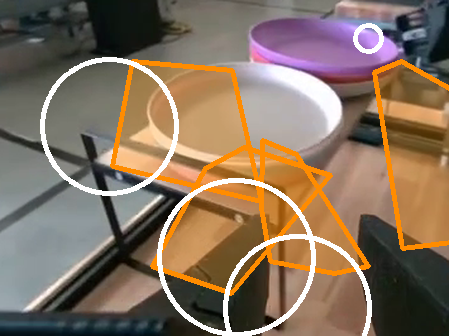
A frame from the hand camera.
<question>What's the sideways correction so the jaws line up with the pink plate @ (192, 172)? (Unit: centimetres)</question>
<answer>Left: 8.6 cm.</answer>
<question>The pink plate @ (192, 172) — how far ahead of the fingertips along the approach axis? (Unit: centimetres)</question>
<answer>Approx. 22.3 cm.</answer>
